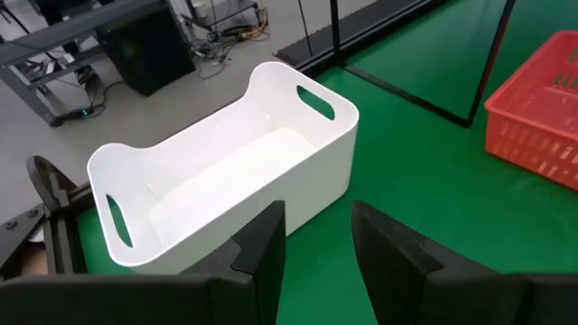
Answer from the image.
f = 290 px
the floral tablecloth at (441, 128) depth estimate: no floral tablecloth in view
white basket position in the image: (226, 167)
